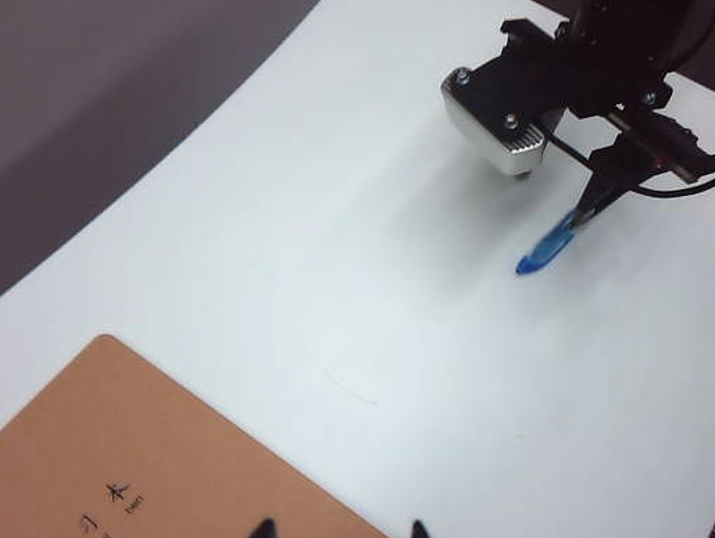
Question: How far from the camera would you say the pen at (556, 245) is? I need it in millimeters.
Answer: About 431 mm from the camera.

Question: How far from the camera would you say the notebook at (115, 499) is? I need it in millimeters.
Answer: About 362 mm from the camera.

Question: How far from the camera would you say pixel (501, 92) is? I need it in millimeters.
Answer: About 352 mm from the camera.

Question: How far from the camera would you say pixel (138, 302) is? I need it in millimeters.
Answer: About 431 mm from the camera.

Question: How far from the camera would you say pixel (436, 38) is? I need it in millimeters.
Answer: About 545 mm from the camera.

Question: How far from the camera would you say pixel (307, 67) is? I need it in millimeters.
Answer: About 532 mm from the camera.

